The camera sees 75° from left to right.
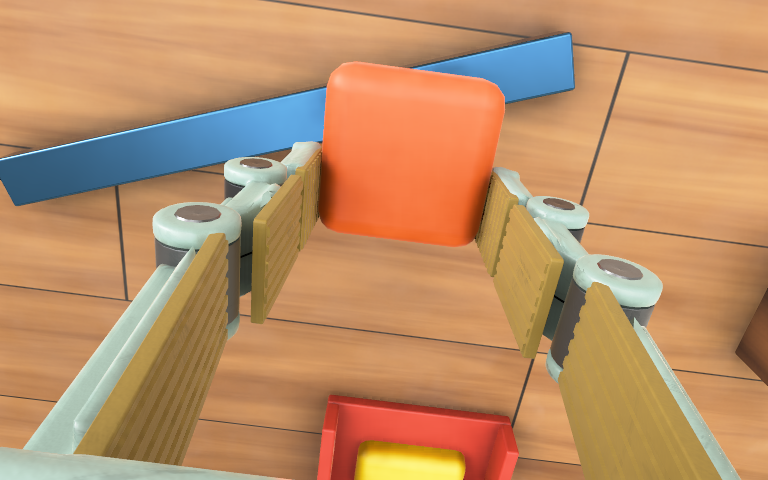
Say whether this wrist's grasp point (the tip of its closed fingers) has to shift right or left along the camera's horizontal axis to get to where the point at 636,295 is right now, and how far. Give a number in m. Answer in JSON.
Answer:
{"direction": "right", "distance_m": 0.053}

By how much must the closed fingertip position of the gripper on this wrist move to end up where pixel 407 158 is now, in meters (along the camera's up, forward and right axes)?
(0.020, -0.004, 0.002)

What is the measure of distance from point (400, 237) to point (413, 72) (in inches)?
2.60

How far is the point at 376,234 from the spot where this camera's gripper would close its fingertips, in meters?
0.02

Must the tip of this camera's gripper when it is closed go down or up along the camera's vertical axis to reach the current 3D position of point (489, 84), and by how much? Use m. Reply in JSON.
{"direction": "up", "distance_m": 0.047}

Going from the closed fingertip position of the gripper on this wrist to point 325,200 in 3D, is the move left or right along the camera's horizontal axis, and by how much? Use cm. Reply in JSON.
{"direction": "left", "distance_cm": 3.1}

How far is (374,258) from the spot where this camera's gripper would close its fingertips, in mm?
164

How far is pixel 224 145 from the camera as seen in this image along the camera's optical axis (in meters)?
0.31

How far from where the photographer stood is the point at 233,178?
165mm

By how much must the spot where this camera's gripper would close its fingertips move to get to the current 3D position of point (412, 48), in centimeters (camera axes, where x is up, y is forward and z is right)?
(10.3, 10.4, 1.0)

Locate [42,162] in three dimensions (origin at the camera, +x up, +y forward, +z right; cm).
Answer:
(4.9, 31.6, -21.4)

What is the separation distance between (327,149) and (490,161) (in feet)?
0.21

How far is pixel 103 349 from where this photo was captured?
90 mm

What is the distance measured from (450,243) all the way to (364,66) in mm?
79

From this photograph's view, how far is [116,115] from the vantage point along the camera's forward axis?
325mm

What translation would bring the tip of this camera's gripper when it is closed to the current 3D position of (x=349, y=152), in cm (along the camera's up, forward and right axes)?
(2.2, -0.4, -2.0)

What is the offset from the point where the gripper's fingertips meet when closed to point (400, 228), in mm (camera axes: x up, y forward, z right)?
(-7, 8, 0)

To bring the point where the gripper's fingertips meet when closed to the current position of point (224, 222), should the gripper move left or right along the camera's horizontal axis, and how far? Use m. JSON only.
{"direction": "left", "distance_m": 0.046}

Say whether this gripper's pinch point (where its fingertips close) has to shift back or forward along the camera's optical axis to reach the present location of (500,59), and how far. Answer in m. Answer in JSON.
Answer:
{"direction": "forward", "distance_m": 0.084}

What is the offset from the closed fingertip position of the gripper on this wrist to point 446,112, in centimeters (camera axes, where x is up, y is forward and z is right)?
(3.6, -1.1, 1.6)
